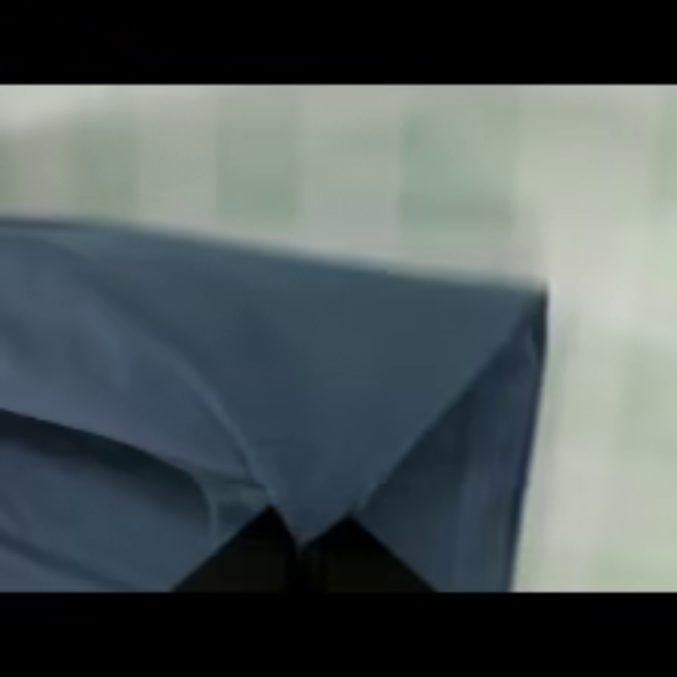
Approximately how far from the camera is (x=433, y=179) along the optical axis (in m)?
0.238

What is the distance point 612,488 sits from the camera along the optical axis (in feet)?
0.763

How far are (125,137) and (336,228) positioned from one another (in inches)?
4.16

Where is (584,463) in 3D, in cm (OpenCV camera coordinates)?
(9.8, 3.0, 23.4)

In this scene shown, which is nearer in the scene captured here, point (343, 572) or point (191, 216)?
point (343, 572)

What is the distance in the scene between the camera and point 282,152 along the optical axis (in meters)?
0.263

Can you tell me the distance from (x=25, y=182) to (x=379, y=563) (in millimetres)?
270

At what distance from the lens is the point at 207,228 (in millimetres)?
287

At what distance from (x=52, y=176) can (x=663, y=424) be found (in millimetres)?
274

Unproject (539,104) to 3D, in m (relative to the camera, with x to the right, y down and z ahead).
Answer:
(0.076, -0.085, 0.216)

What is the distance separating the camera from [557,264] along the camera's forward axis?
22.5cm

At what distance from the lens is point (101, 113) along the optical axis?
29.9cm

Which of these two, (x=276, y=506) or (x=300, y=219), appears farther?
(x=300, y=219)

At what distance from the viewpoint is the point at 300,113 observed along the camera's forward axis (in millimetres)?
255

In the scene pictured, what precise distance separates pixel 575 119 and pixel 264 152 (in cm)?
11.2

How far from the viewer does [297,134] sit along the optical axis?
25.7 cm

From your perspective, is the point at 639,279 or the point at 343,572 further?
the point at 639,279

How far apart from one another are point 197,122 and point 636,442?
20.0 centimetres

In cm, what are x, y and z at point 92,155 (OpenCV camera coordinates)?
(-9.0, -9.8, 30.9)

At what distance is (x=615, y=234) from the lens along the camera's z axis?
21.4 centimetres

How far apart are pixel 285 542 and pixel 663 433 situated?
136mm
